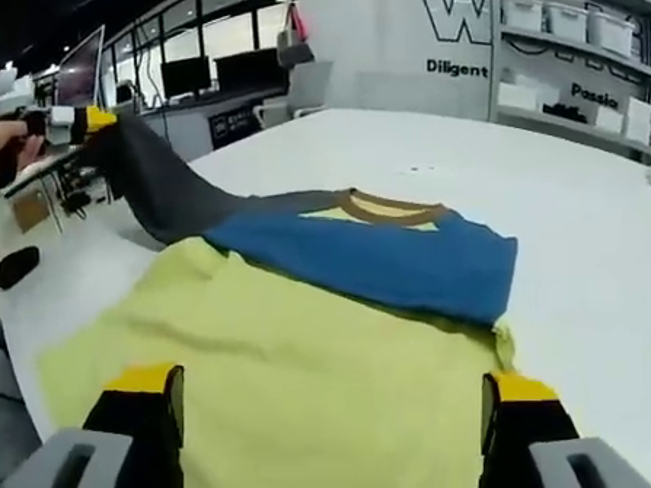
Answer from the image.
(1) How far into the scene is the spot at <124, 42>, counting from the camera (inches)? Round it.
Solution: 150
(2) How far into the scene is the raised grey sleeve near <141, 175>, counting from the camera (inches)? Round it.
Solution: 13
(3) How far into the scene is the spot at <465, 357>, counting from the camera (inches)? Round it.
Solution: 8
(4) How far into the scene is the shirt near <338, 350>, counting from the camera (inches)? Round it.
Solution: 8
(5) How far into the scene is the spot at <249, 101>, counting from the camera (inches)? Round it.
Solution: 88
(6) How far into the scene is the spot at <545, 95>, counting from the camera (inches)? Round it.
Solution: 62
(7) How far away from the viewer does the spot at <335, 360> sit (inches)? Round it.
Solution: 8
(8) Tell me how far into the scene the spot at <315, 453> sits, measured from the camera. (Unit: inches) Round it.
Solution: 6
